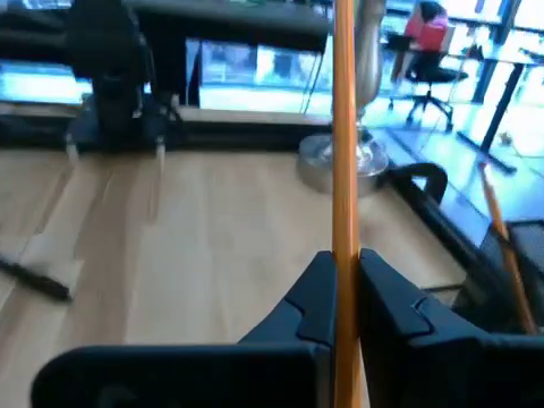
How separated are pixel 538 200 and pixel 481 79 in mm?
1705

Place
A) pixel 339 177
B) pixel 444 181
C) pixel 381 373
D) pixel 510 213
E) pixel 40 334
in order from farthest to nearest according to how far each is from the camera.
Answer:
pixel 510 213 → pixel 444 181 → pixel 40 334 → pixel 339 177 → pixel 381 373

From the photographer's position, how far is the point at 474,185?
2327 millimetres

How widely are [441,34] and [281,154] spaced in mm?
1983

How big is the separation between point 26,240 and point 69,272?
0.208 feet

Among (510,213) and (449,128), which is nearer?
(510,213)

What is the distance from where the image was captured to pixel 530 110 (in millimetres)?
3923

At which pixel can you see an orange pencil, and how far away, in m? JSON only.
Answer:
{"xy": [343, 135], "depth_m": 0.108}

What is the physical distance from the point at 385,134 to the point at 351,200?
9.902ft

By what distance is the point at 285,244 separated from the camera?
0.380m

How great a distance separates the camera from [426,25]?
2032 mm

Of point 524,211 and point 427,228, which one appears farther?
point 524,211

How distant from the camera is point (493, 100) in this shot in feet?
11.523

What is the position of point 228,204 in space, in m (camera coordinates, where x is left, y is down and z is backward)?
(0.049, 0.001, -0.433)

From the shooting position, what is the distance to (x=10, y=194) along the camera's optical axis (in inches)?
16.27

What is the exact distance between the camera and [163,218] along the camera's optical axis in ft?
1.309

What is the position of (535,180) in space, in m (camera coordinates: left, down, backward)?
(-1.907, -0.169, -2.480)

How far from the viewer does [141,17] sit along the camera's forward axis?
0.743 m
